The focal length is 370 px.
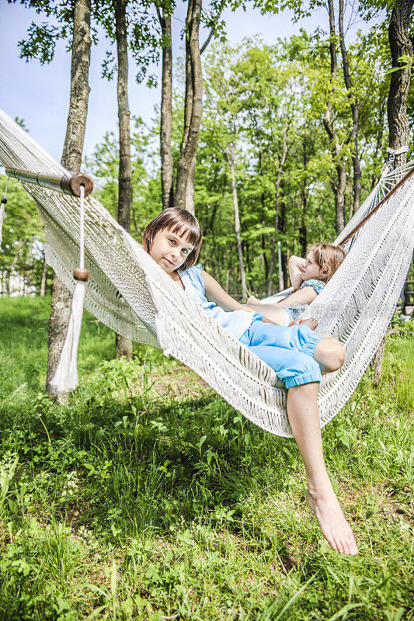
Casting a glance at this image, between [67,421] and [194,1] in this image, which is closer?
[67,421]

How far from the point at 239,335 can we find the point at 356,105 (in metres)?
5.59

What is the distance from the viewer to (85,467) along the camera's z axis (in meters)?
1.69

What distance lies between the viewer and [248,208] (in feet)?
38.4

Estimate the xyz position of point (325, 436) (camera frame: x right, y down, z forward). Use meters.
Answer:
(0.57, 0.61, 1.78)

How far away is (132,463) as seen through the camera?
66.9 inches

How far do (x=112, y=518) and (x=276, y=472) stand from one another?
691mm

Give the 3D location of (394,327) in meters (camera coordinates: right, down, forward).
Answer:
(1.79, 0.16, 3.50)

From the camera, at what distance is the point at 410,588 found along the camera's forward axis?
103cm

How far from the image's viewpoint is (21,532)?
1282 millimetres

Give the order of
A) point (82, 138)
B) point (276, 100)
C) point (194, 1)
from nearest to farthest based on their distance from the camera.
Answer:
point (82, 138)
point (194, 1)
point (276, 100)

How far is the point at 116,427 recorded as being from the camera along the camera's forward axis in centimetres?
185

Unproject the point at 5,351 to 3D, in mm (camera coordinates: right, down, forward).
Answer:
(-2186, 443, 4004)

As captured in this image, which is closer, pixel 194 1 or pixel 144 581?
pixel 144 581

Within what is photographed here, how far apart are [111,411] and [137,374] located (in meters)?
0.83

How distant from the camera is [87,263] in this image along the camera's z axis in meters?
1.45

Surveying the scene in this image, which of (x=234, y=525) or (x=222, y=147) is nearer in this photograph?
(x=234, y=525)

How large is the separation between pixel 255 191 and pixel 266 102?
227 cm

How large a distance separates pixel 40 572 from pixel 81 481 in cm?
48

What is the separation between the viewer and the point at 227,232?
51.8 ft

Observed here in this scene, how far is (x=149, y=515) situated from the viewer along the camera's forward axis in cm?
136

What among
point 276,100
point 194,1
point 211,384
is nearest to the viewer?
point 211,384

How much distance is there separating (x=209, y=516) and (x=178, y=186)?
2.62 m
